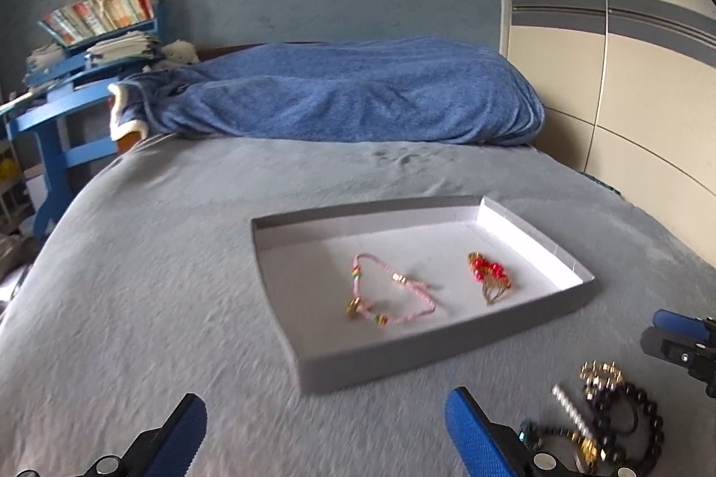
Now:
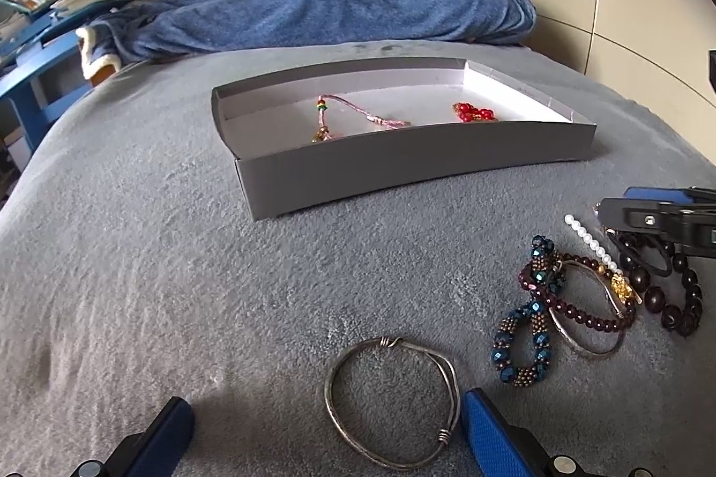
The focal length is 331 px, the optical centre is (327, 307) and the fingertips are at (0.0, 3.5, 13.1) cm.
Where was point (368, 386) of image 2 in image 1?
out of view
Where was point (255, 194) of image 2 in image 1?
[304, 382]
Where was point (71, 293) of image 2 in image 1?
[125, 427]
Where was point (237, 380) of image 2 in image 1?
out of view
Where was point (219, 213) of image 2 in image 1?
[265, 377]
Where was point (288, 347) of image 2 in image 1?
out of view
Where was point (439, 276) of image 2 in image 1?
[445, 457]
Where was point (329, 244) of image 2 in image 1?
[363, 426]
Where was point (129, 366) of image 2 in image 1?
out of view
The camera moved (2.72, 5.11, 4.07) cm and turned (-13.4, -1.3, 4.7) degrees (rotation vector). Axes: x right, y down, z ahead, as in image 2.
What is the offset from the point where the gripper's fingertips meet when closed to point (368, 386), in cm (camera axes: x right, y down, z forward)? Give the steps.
In image 1: out of view, so can't triangulate
Depth by eye ≈ 10.8 cm
Right of the camera = (x - centre x) × depth / focal length = (368 - 327) × 10.8 / 331 = 1.3 cm
Down from the camera = (y - centre y) × depth / focal length = (386 - 307) × 10.8 / 331 = 2.6 cm
Offset = (right, down, depth) - fingertips = (1.3, 2.6, 10.8) - (0.0, 3.5, 13.1) = (1.3, -0.9, -2.3) cm
Would the fingertips close on that exact spot? maybe
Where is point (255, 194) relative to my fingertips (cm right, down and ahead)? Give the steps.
In image 1: (304, 382)
Lens distortion: small
Corrected for the turn = (304, 382) rotated by (13.4, 1.3, -4.7) degrees = (315, 305)
Disparity in y = 305 - 194 = 111 px
Pixels from centre = 305 - 307 = -2 px
Depth = (focal length × move down - pixels from centre × move ahead) / disparity = (331 × 5.11 - (-2) × 4.07) / 111 = (1691.41 - (-8.14)) / 111 = 1699.55 / 111 = 15.3 cm
Right of the camera ≈ -3.5 cm
Down from the camera ≈ -5.5 cm
Offset = (right, down, depth) - fingertips = (-3.5, -5.5, 15.3) - (0.0, 3.5, 13.1) = (-3.5, -9.0, 2.2) cm
Would the fingertips close on that exact spot? no
